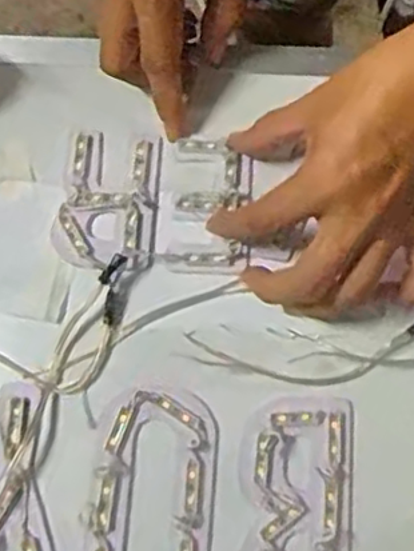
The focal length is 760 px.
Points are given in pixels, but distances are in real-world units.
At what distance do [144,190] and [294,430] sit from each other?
6.23 inches

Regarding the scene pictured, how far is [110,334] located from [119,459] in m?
0.066

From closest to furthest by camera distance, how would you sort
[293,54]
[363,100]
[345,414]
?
[363,100] → [345,414] → [293,54]

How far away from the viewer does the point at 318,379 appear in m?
0.413

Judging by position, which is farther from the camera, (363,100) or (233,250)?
(233,250)

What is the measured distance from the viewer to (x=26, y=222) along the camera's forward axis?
0.443 metres

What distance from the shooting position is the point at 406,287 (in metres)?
0.398

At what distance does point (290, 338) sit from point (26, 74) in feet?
0.756

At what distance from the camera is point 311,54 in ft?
1.480

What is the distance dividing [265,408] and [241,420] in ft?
0.046

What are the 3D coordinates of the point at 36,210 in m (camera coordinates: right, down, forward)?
(-0.098, -0.038, 0.445)

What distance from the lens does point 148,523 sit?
1.322 feet

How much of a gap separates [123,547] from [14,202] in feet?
0.647

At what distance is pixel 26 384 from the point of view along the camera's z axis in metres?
0.420

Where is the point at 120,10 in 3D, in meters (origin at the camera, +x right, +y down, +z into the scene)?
(-0.047, -0.143, 0.401)

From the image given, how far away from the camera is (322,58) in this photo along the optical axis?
0.450 m

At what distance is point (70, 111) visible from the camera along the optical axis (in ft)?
1.495

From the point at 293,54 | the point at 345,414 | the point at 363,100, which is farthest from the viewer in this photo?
the point at 293,54

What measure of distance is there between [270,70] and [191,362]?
18.1 cm

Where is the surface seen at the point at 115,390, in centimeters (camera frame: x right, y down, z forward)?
(-4.9, 6.2, 42.4)

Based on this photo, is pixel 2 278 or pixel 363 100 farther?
pixel 2 278

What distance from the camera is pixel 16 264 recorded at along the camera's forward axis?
0.438m
